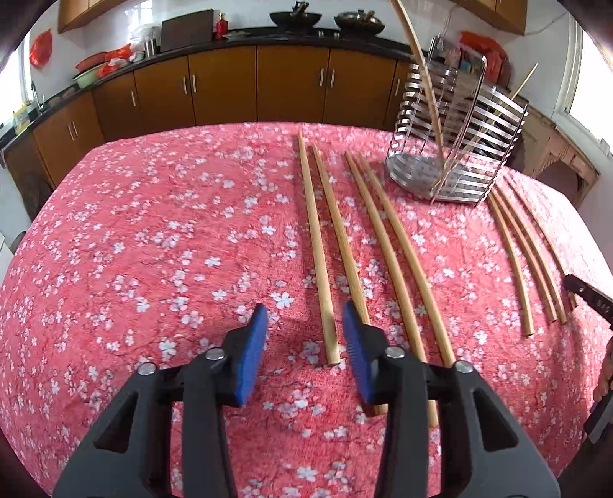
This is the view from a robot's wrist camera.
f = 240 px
<question>What depth would a depth sensor at the camera report for pixel (391, 327)?</question>
<answer>13 cm</answer>
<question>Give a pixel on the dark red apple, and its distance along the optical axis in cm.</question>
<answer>dark red apple not found</answer>
